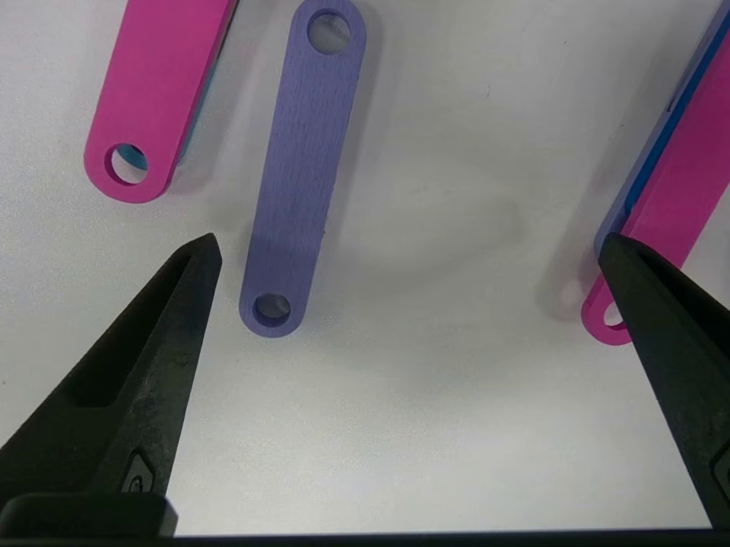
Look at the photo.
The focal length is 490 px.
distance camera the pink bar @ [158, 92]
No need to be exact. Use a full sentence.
The image puts the pink bar @ [158, 92] at a depth of 0.11 metres.

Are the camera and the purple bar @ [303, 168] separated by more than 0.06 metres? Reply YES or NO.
YES

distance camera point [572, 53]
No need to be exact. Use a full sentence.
The camera is separated from point [572, 53] by 0.13 metres.

